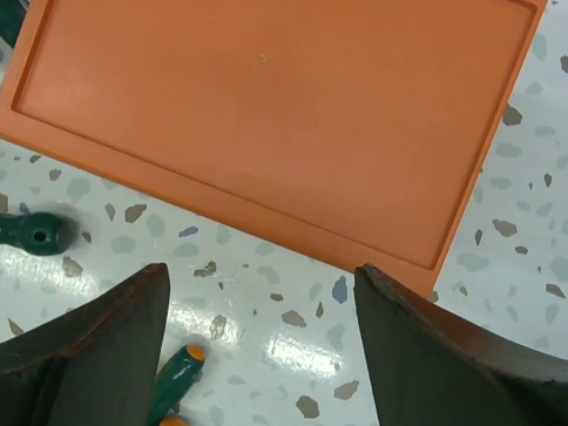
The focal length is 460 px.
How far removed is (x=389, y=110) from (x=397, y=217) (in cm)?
5.1

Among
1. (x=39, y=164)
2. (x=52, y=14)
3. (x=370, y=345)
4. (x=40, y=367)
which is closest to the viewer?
(x=40, y=367)

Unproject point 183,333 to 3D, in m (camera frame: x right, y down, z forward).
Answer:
(-0.082, 0.098, 0.371)

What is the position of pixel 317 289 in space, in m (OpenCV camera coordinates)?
(0.026, 0.061, 0.372)

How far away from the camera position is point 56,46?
21.8 cm

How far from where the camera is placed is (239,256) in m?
0.370

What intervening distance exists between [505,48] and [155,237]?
272mm

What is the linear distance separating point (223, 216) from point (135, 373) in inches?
4.62

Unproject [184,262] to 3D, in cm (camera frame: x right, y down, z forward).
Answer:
(-8.0, 4.0, 36.9)

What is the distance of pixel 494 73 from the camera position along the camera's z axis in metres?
0.224

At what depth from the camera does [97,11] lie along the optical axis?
218 millimetres

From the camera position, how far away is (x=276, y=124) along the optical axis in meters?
0.222

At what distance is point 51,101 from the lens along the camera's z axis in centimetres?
21.9

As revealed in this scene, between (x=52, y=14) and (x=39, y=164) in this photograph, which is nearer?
(x=52, y=14)

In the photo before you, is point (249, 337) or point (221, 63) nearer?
point (221, 63)

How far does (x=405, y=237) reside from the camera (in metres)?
0.225

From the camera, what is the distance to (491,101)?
0.736 ft

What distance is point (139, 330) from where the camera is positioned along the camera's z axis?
0.111m

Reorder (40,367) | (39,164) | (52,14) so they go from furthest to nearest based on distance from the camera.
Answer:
1. (39,164)
2. (52,14)
3. (40,367)

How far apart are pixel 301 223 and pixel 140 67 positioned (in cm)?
10.8

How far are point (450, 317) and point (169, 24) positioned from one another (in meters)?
0.188

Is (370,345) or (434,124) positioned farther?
(434,124)

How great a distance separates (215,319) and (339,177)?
0.198 m
